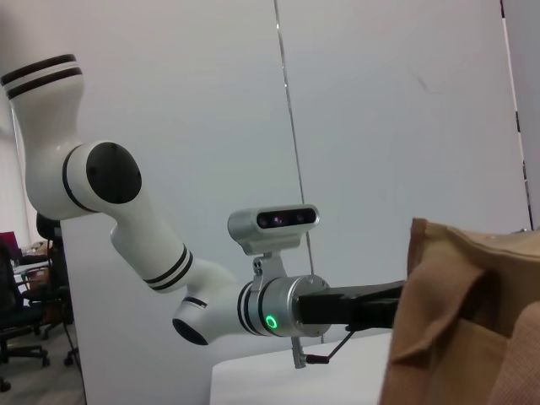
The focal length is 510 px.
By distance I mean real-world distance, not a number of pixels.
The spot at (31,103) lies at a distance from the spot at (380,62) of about 60cm.
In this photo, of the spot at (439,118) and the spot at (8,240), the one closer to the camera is the spot at (439,118).
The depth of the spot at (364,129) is 89cm.
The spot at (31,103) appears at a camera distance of 47cm.
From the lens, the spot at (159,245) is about 55cm away.
